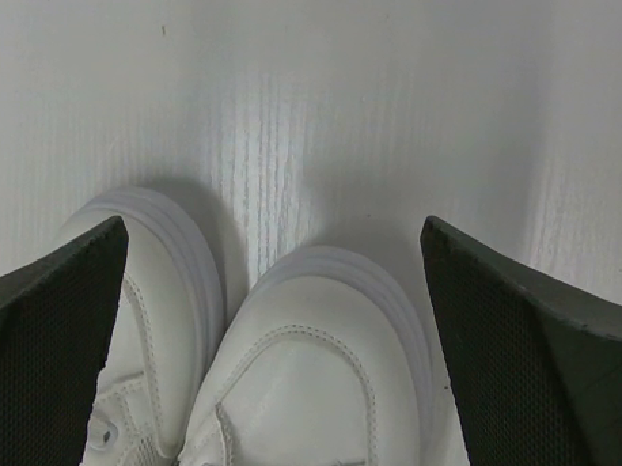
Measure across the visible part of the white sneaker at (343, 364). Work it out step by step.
Physical size ≈ 7.7 cm
Endpoints: (213, 364), (428, 364)
Apparent size = 428 - 213 = 215 px
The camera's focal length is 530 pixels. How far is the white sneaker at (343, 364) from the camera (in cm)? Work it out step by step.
Depth = focal length × physical size / apparent size = 530 × 7.7 / 215 = 19.0 cm
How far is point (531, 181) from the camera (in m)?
0.190
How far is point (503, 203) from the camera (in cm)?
19.3
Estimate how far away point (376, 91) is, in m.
0.204
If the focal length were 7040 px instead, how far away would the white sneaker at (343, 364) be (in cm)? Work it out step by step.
Depth = focal length × physical size / apparent size = 7040 × 7.7 / 215 = 252.1 cm
